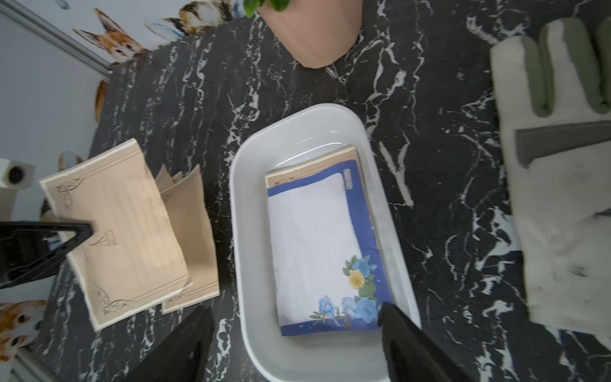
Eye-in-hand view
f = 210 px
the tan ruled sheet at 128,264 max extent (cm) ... 18
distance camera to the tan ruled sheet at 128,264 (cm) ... 26
